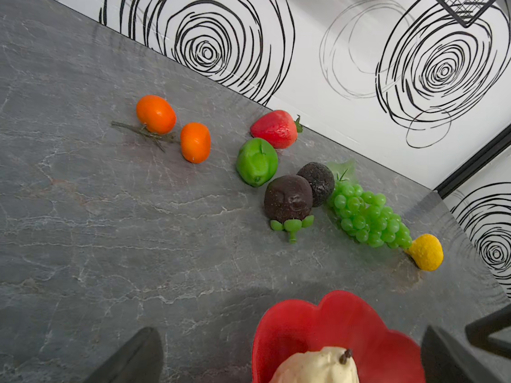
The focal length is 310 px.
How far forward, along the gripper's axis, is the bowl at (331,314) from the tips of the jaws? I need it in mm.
131 millimeters

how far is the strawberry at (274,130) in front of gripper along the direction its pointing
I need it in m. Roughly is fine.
0.38 meters

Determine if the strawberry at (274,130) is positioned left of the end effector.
yep

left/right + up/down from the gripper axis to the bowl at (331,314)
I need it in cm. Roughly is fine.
right 4 centimeters, down 15 centimeters

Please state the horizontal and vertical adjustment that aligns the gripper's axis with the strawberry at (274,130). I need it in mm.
left 23 millimeters, down 77 millimeters

